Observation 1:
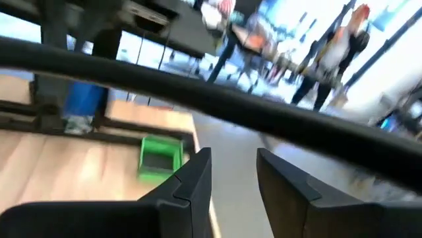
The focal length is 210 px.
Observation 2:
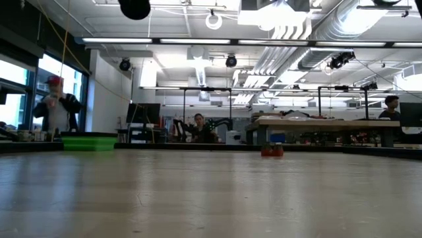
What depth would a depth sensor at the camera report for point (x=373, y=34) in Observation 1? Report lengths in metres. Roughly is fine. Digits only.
3.1
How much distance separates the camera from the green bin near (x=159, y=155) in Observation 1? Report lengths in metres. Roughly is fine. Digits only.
0.6
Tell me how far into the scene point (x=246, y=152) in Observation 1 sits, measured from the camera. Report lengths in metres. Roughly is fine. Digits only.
2.1
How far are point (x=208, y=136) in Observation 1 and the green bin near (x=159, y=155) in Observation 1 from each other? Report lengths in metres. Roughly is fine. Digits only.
1.5
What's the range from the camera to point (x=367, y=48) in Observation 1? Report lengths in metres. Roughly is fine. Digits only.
3.2
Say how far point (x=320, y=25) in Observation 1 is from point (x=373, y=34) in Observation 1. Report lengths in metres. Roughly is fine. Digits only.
0.8
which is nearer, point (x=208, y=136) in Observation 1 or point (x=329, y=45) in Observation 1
point (x=208, y=136) in Observation 1
